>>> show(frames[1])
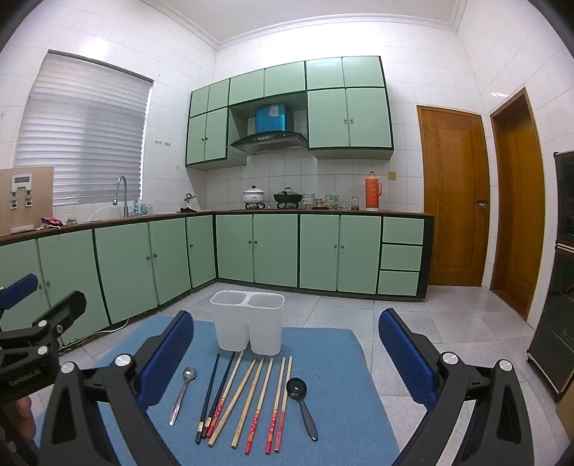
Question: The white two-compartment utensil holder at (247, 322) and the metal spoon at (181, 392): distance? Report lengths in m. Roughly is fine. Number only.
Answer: 0.2

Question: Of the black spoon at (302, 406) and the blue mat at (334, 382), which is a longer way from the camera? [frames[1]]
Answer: blue mat

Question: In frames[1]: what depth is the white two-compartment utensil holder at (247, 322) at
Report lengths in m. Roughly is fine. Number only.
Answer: 0.4

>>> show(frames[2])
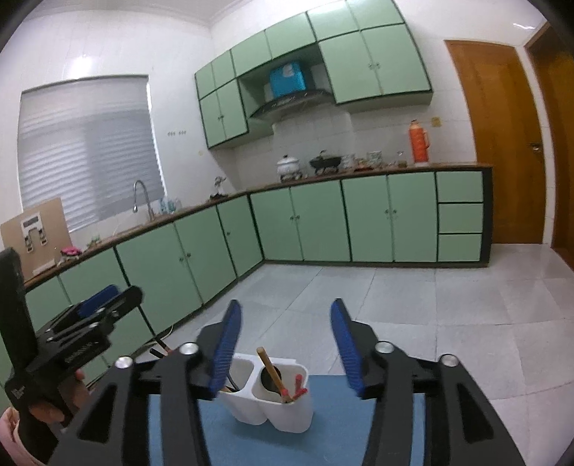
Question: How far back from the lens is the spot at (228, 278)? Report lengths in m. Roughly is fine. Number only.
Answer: 1.9

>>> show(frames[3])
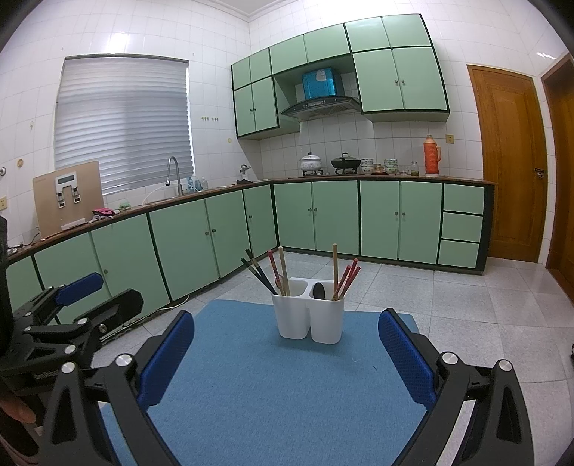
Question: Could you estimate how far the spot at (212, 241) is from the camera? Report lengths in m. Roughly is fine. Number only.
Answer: 1.8

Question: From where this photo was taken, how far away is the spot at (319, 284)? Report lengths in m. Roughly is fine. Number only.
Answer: 0.5

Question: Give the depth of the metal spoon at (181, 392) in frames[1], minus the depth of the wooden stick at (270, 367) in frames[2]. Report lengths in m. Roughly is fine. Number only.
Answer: 0.1

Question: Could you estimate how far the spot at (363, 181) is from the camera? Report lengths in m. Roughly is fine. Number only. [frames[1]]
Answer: 2.4

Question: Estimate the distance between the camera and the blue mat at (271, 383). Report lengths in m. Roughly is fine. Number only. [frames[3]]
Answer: 0.4

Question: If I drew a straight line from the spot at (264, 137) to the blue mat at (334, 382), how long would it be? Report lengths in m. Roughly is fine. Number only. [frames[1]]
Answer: 2.2

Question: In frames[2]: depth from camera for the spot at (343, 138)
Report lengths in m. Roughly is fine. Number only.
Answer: 2.1

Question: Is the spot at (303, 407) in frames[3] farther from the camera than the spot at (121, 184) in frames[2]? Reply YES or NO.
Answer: NO

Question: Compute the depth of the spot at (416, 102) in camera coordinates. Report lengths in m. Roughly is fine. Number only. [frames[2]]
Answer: 1.5

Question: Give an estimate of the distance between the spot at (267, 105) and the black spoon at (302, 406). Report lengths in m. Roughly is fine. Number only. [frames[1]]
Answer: 2.6

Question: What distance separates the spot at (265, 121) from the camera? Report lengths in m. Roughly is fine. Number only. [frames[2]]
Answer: 2.3

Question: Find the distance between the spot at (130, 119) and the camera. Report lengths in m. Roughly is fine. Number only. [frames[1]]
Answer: 1.7

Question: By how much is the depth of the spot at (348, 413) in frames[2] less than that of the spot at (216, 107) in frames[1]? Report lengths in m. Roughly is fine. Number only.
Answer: 2.1

